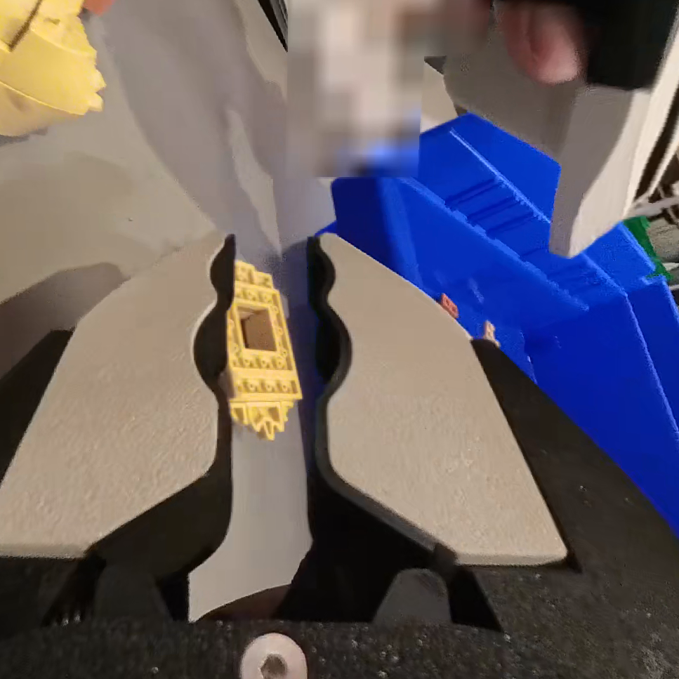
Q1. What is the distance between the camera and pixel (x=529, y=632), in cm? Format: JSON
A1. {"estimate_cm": 6.3}

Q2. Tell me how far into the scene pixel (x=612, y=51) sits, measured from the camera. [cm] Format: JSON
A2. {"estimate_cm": 13.3}

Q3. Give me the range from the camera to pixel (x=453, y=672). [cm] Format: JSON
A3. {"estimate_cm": 5.5}

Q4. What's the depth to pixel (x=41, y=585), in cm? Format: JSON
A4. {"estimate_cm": 6.0}

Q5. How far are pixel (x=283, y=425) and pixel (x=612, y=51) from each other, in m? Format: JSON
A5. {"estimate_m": 0.136}

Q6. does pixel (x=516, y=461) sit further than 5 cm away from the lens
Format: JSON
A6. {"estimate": true}

